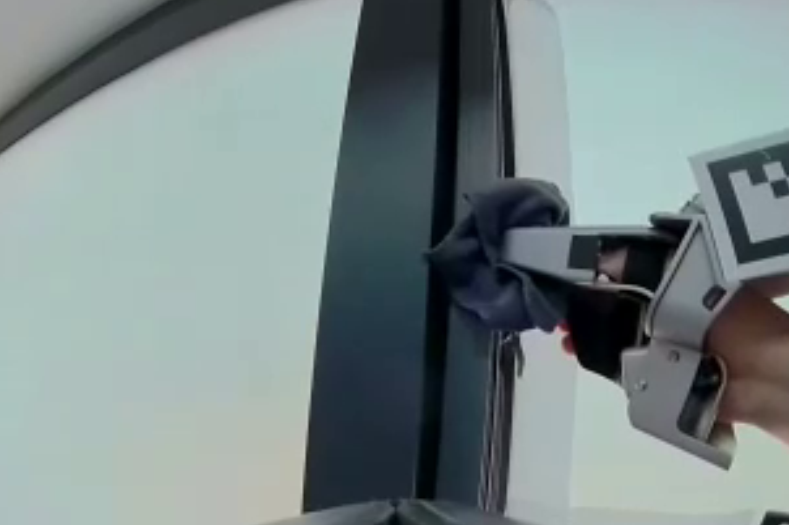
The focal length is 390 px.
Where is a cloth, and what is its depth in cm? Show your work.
Position in the image: (495, 293)
Edges: (499, 181), (499, 330)
Apparent span = 330 - 181 = 149 px
Real span ≈ 9.7 cm
Depth = focal length × real span / apparent span = 390 × 9.7 / 149 = 25.4 cm
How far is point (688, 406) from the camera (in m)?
0.170
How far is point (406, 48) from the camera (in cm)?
28.2
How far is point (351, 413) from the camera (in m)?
0.244
